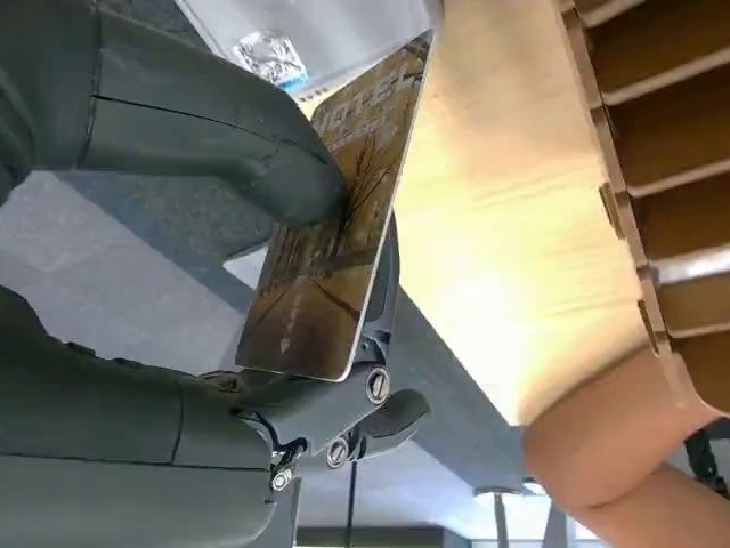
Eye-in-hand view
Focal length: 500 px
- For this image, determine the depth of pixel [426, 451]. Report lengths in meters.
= 3.16
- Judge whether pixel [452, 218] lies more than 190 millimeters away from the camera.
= yes
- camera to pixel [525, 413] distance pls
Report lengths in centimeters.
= 54
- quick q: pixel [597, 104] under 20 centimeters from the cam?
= yes
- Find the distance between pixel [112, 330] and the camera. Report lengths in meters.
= 1.92
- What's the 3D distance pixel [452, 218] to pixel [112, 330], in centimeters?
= 196
